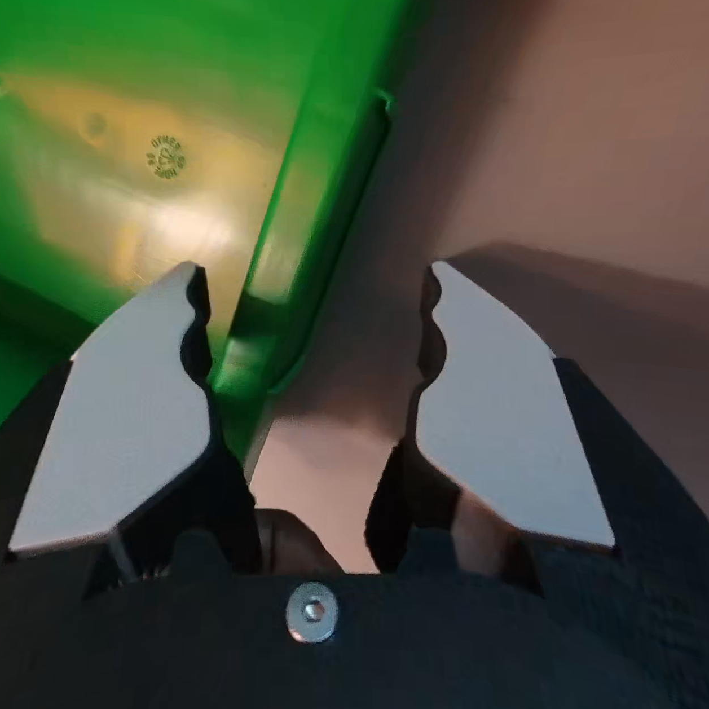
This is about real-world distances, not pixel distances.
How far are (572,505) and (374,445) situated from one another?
4.43 inches

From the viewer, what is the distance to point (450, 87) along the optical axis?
129mm

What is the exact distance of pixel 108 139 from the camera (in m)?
0.15

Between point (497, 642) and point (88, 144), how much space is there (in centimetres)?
18.6

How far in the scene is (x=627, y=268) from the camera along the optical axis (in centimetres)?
14.0

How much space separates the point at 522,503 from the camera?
69mm

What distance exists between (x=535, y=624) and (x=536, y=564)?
0.033ft

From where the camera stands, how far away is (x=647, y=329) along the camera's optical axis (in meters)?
0.14

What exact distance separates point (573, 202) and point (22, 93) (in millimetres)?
198

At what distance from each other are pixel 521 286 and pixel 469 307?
0.05 meters

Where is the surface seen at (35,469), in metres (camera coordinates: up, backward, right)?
(-0.017, -0.068, -0.049)

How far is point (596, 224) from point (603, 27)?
52 millimetres

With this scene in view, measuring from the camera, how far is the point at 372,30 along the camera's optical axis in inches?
3.26

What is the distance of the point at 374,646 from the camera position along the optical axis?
5.1 cm

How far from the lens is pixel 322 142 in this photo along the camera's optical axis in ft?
0.30

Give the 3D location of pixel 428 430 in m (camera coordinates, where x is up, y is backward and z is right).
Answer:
(-0.012, -0.078, 0.012)

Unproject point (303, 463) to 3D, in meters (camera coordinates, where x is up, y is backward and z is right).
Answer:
(-0.042, -0.188, -0.021)

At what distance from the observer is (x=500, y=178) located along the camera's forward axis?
0.14 meters
